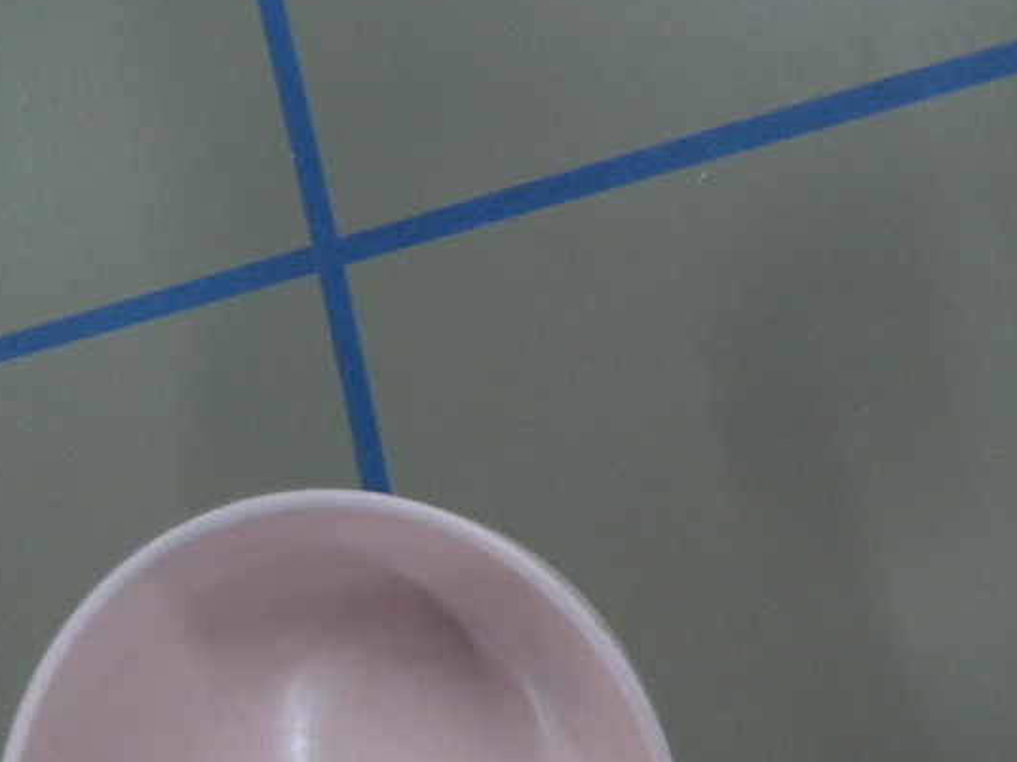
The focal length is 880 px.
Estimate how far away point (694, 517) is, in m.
0.269
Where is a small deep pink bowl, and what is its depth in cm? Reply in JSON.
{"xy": [305, 650], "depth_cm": 20.1}
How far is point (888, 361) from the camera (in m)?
0.261
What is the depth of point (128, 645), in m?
0.179
